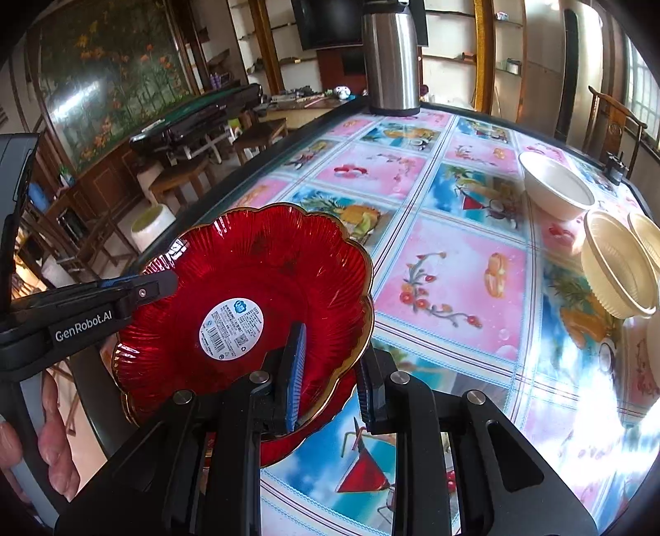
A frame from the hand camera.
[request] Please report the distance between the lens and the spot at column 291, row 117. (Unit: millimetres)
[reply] 2186 millimetres.
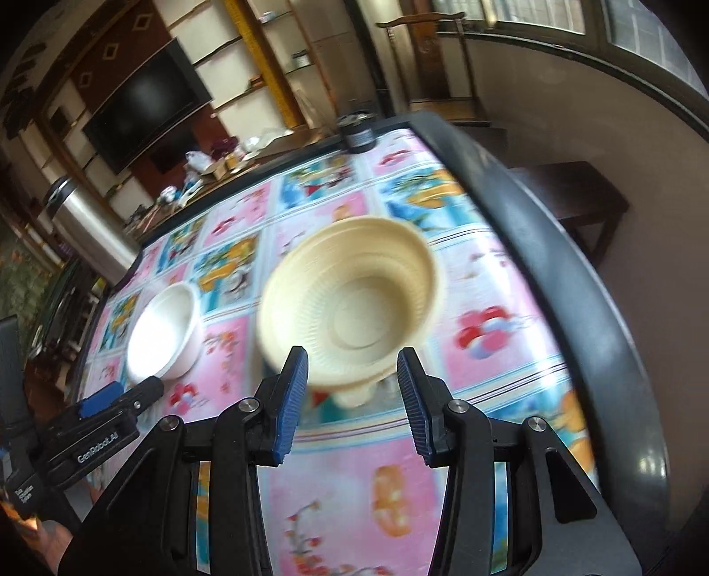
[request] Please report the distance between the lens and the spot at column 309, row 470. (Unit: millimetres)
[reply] 166 millimetres.
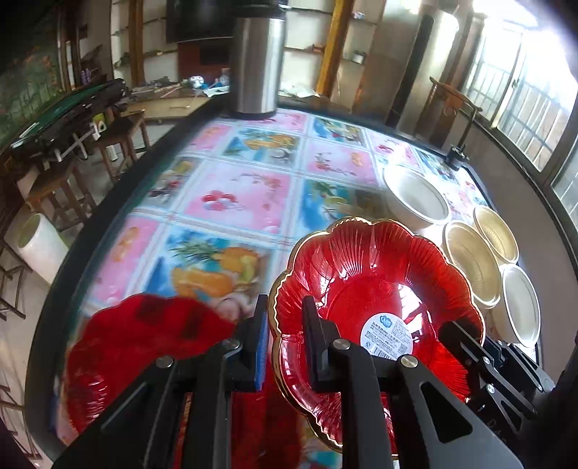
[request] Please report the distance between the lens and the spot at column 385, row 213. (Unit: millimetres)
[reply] 316 millimetres.
